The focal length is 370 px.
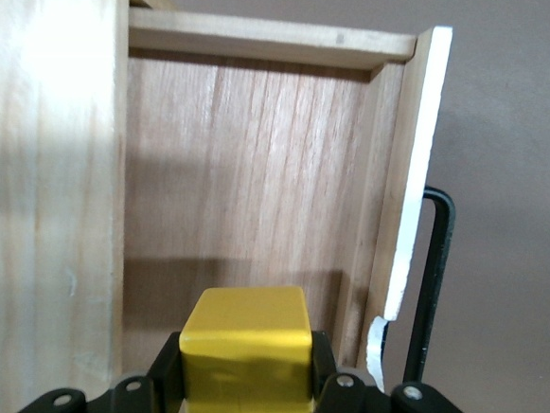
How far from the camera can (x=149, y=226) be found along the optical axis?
243 millimetres

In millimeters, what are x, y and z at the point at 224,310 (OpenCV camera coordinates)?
(-22, 45, 156)

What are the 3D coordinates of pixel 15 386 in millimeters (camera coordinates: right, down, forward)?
(-132, 91, 182)

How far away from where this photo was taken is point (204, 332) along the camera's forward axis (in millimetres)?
135

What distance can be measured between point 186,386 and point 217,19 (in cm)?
15.6

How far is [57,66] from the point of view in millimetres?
151

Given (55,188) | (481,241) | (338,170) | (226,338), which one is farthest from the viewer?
(481,241)

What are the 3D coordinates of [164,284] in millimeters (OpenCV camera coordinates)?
(-76, 54, 251)

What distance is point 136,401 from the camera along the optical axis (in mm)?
104

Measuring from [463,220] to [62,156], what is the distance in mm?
347

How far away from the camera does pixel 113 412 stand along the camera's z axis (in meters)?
0.10

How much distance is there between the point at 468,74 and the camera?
13.21 inches

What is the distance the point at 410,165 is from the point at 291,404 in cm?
11.4

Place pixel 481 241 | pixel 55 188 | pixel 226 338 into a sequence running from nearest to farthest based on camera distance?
pixel 226 338, pixel 55 188, pixel 481 241

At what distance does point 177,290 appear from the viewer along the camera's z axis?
25.1cm

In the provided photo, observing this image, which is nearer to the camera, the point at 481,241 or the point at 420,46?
the point at 420,46

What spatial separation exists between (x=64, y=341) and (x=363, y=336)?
15.8cm

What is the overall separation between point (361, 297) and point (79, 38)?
190 mm

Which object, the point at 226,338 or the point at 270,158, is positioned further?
the point at 270,158

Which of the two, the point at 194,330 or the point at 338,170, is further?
the point at 338,170

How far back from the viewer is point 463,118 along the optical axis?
0.34m

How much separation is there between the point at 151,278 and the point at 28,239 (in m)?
0.10

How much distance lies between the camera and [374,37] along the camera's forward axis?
0.17 m
